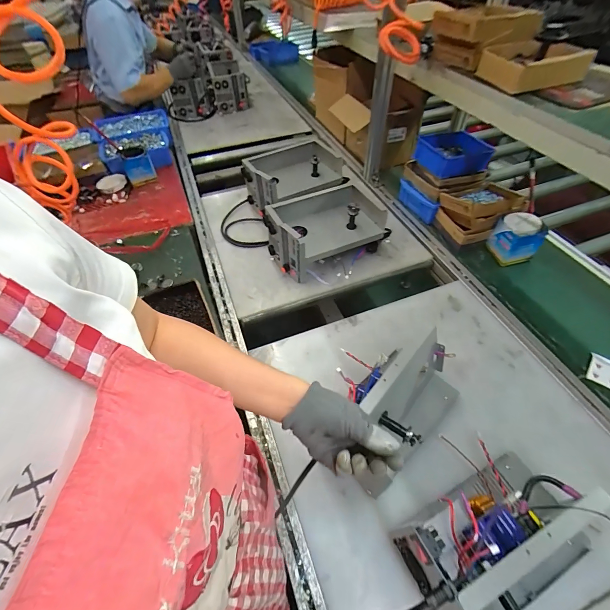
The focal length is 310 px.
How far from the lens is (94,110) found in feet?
6.39

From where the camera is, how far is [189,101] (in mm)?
1440

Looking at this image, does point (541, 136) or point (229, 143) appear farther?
point (229, 143)

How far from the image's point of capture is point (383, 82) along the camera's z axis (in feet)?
3.29

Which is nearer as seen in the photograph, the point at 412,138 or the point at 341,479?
the point at 341,479

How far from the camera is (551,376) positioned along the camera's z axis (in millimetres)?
678

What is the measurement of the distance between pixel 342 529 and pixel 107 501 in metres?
0.48

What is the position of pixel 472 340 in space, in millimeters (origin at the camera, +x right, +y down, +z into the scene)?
(397, 85, 740)

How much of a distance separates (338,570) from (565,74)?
1.01 m

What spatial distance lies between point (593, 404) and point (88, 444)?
85.5cm

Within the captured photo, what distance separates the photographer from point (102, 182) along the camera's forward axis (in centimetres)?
115.9

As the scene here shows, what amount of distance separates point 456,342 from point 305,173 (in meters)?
0.71

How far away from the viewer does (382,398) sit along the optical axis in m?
0.48

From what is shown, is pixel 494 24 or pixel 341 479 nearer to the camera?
pixel 341 479

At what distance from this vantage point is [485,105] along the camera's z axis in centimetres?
65.1

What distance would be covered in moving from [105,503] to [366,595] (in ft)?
1.59

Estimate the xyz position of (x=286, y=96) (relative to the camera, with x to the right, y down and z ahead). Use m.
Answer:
(-0.100, -1.141, 1.708)

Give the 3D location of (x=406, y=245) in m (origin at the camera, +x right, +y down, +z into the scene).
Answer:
(0.302, -0.179, 0.932)

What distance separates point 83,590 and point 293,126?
5.359 feet

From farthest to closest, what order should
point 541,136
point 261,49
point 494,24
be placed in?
point 261,49, point 494,24, point 541,136

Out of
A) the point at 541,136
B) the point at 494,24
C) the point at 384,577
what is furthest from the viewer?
the point at 494,24

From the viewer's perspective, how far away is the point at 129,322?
21.7cm

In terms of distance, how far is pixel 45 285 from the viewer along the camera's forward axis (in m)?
0.17
